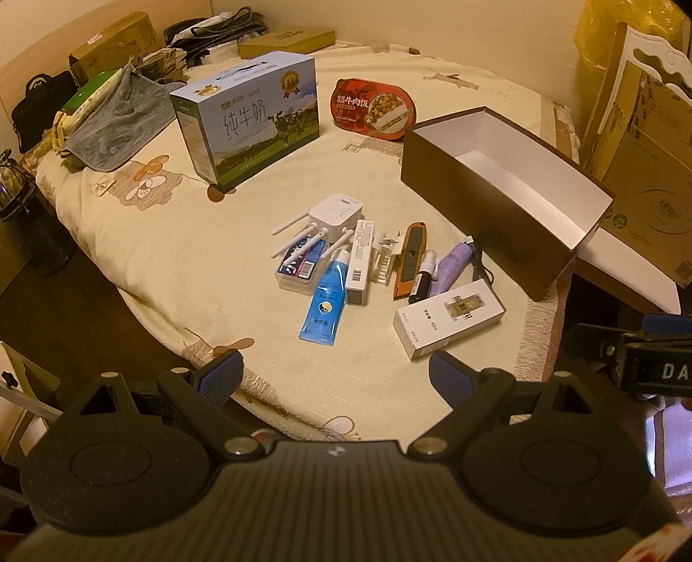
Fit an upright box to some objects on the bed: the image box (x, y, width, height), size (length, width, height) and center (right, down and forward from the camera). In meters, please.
- white rectangular box: [345, 220, 29, 85]; [0.124, 0.028, 0.039]; [0.021, -0.027, 0.466] m
- blue tube: [299, 249, 51, 96]; [0.134, 0.043, 0.024]; [-0.021, 0.020, 0.444] m
- orange utility knife: [394, 222, 32, 78]; [0.144, 0.034, 0.017]; [0.098, -0.033, 0.482] m

